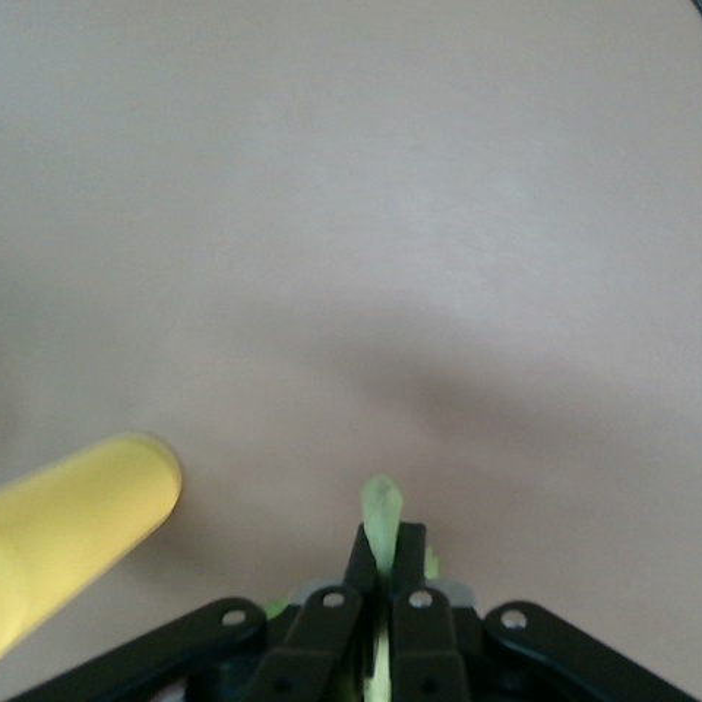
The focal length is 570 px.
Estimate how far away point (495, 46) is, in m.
0.331
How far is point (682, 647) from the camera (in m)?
0.363
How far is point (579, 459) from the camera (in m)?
0.354
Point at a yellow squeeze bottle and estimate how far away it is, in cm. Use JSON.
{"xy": [37, 540], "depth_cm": 24.8}
